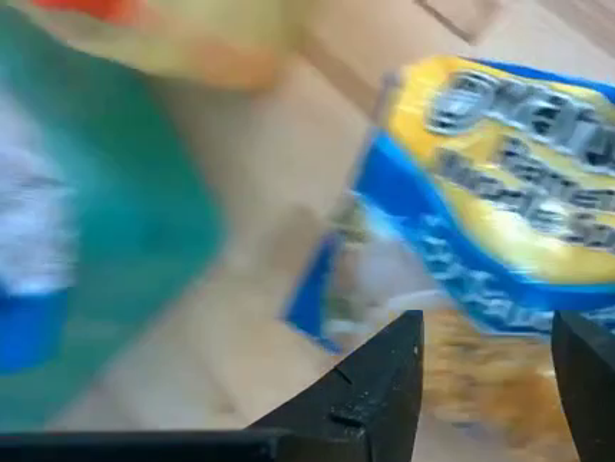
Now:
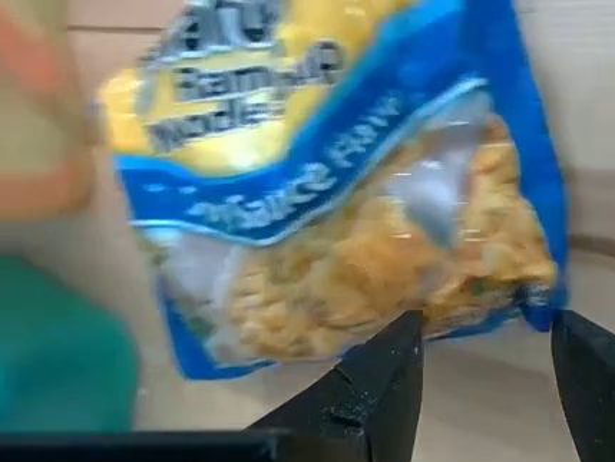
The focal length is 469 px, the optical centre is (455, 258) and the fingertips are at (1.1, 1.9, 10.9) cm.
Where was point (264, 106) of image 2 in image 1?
[557, 221]
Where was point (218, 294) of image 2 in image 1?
[390, 307]
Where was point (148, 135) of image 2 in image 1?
[434, 151]
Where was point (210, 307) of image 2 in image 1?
[370, 308]
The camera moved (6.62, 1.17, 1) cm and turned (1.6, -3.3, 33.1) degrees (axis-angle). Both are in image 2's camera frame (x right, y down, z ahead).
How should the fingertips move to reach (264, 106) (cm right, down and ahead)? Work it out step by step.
Same point in image 1: (557, 221)
Lens distortion: small
Without the rotation = (557, 221) rotated by (-1.6, 3.3, -33.1) degrees = (550, 175)
Disparity in x = 550 - 264 = 286 px
Pixels from centre = 550 - 455 = 95 px
Depth = (focal length * move right - pixels from centre * move ahead) / disparity = (469 * 6.62 - 95 * 1) / 286 = (3104.78 - 95) / 286 = 3009.78 / 286 = 10.5 cm
Right of the camera = (x - centre x) * depth / focal length = (264 - 455) * 10.5 / 469 = -4.3 cm
Down from the camera = (y - centre y) * depth / focal length = (106 - 258) * 10.5 / 469 = -3.4 cm
Offset = (right, down, depth) - fingertips = (-4.3, -3.4, 10.5) - (1.1, 1.9, 10.9) = (-5.4, -5.3, -0.4) cm
Between the fingers? no
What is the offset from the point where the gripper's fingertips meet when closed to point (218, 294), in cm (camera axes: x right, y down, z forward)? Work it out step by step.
Same point in image 1: (390, 307)
Lens distortion: small
Without the rotation = (390, 307) rotated by (-1.6, 3.3, -33.1) degrees = (457, 339)
Disparity in x = 457 - 218 = 239 px
Pixels from centre = 457 - 455 = 2 px
Depth = (focal length * move right - pixels from centre * move ahead) / disparity = (469 * 6.62 - 2 * 1) / 239 = (3104.78 - 2) / 239 = 3102.78 / 239 = 13.0 cm
Right of the camera = (x - centre x) * depth / focal length = (218 - 455) * 13.0 / 469 = -6.6 cm
Down from the camera = (y - centre y) * depth / focal length = (294 - 258) * 13.0 / 469 = 1.0 cm
Offset = (right, down, depth) - fingertips = (-6.6, 1.0, 13.0) - (1.1, 1.9, 10.9) = (-7.7, -0.9, 2.1) cm
Between the fingers? no
